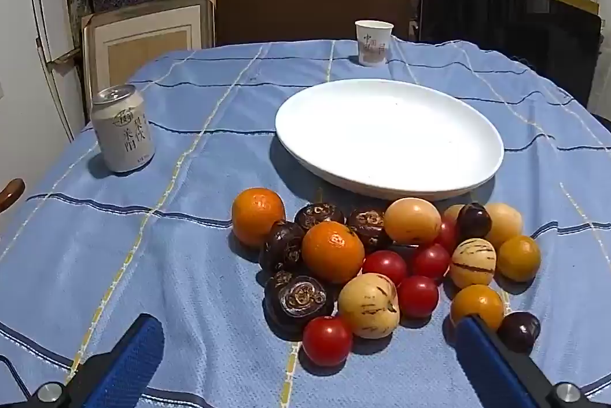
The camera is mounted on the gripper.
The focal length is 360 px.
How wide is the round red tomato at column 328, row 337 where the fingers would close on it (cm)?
3.0

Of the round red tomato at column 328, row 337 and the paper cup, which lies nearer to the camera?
round red tomato

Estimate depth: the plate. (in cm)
40.5

